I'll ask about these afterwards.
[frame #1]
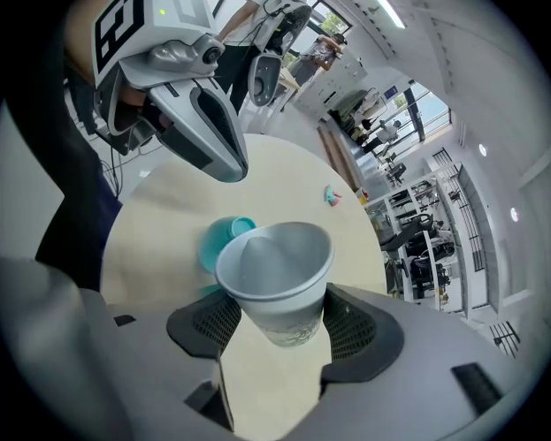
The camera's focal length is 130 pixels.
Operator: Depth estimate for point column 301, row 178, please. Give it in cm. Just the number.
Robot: 42.8
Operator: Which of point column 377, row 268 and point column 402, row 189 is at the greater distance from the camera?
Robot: point column 402, row 189
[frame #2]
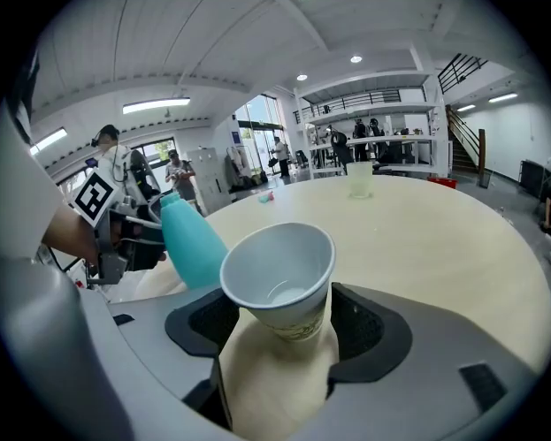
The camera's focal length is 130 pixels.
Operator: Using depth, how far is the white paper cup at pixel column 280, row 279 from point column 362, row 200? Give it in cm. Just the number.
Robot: 34.0
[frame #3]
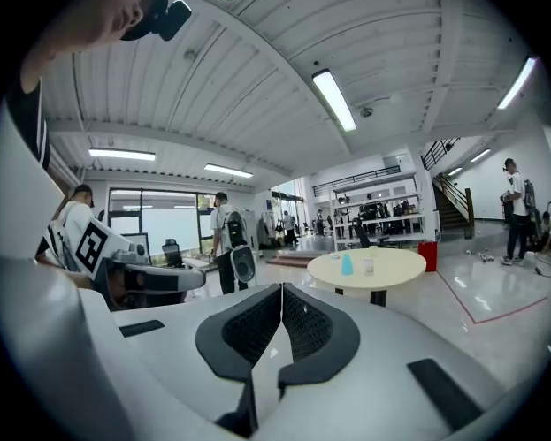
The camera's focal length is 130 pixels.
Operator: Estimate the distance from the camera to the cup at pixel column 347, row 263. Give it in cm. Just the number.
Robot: 80.9
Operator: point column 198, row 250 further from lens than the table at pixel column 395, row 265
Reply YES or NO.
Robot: YES.
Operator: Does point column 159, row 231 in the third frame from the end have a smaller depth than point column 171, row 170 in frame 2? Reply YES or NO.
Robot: YES.
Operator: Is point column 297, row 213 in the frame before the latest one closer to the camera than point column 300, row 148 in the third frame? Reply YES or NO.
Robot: YES.
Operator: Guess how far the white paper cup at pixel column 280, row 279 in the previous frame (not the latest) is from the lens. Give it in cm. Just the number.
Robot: 10.5
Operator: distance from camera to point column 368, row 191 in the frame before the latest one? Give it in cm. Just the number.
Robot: 33.5
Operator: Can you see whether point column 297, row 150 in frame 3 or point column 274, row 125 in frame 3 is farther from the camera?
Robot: point column 297, row 150 in frame 3
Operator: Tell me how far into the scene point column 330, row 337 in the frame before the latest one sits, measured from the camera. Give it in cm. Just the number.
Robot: 8.7
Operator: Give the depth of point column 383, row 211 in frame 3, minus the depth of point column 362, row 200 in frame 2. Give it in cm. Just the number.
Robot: 239.2
